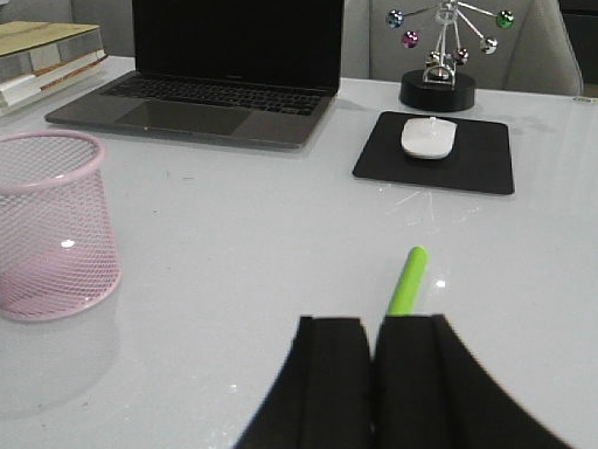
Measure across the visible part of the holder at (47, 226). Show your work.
Physical size: about 12.7 cm
Edge pixels: (56, 131), (56, 318)
Size in the image = 318 - 131 = 187 px
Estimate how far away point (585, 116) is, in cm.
78.6
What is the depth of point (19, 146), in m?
0.392
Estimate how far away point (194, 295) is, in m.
0.406
